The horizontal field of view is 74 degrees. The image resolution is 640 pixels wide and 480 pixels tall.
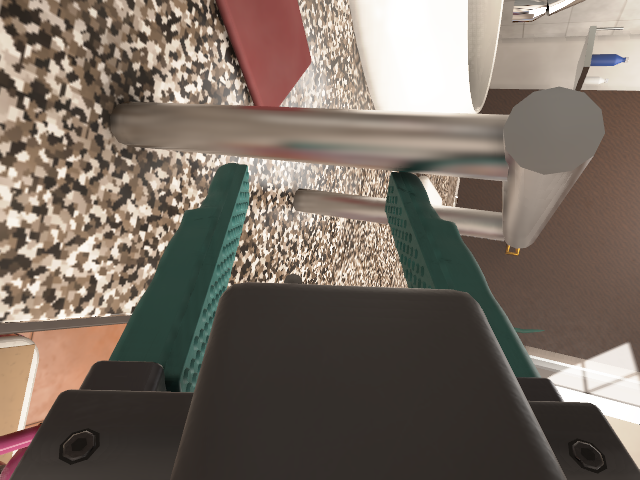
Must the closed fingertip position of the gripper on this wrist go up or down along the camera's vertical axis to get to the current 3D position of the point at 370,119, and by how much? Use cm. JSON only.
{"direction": "up", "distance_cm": 2.3}

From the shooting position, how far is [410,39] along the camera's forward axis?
0.459m

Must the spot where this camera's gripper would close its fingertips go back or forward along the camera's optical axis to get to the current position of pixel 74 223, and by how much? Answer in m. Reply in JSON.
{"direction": "forward", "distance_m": 0.032}

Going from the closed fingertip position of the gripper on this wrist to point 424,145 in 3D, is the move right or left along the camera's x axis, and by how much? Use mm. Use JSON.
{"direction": "right", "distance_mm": 36}

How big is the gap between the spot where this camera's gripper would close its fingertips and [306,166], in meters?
0.242

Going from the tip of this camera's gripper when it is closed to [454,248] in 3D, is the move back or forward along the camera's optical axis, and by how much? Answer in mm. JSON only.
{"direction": "back", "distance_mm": 49}

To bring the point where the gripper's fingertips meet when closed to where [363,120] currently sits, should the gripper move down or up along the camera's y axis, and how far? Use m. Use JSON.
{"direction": "up", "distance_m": 0.023}

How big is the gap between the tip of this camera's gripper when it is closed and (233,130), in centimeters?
4.5

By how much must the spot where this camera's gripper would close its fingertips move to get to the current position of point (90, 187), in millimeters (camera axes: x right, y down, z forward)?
(-109, -4, 36)

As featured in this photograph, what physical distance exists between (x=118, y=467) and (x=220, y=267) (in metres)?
0.060

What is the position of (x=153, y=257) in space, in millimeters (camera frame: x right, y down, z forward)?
(-96, 10, 247)

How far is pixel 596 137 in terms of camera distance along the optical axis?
11.8 cm

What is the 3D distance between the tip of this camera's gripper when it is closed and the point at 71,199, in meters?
0.117

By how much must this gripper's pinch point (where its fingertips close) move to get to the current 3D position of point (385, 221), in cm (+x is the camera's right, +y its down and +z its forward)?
(5.6, 0.5, 19.3)

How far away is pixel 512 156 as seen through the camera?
12.6 centimetres

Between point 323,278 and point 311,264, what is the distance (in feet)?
0.139

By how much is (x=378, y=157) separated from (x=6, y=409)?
1031mm

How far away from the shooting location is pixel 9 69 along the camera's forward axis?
0.165 metres

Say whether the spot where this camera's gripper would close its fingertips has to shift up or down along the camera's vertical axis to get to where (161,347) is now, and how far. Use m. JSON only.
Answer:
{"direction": "down", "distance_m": 0.041}

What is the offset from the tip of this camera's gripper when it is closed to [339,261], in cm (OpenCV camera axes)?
(2.4, 4.7, 35.6)
